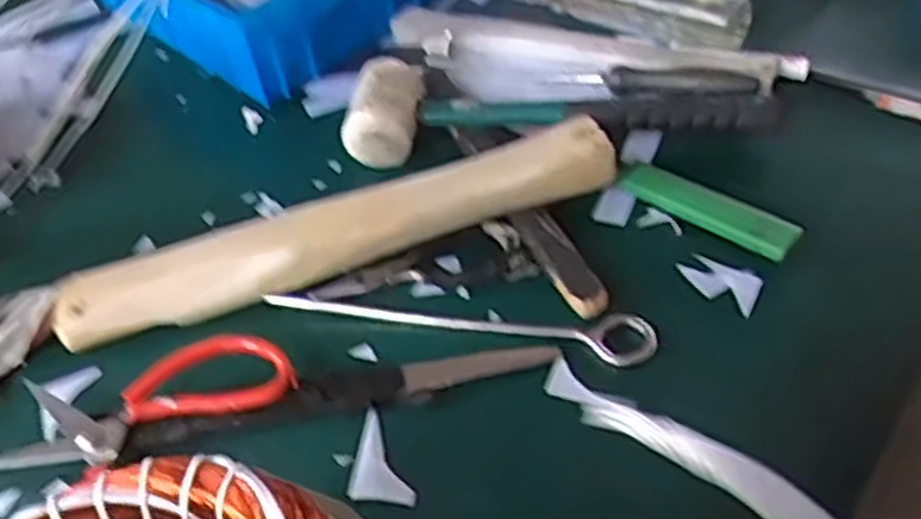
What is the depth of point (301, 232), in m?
0.492
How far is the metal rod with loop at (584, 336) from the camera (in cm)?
48.6
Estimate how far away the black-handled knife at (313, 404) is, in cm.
45.4
